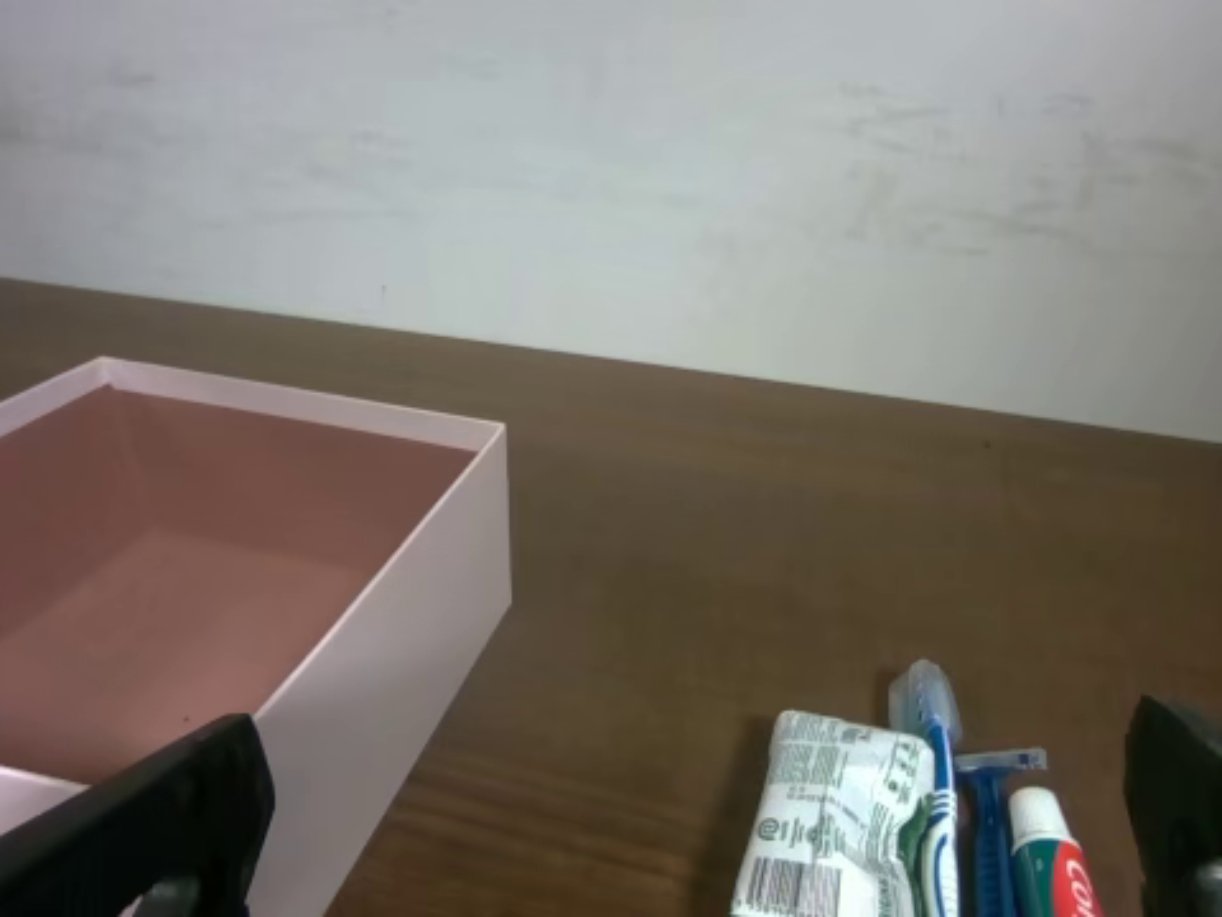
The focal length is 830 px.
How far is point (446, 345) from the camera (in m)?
0.646
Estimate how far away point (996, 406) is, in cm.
60.7
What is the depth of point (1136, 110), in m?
0.504
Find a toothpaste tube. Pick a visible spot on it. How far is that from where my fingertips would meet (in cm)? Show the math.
Where the fingertips would meet: pixel (663, 759), depth ~ 9.5 cm
Toothpaste tube: pixel (1047, 862), depth ~ 25.6 cm
Ahead = object depth - fingertip depth = 25.6 - 9.5 = 16.1 cm
Right of the fingertips ~ 12.0 cm
Down from the fingertips ~ 9.2 cm
Distance = sqrt(ahead**2 + right**2 + down**2) = sqrt(16.1**2 + 12.0**2 + 9.2**2) = 22.1 cm
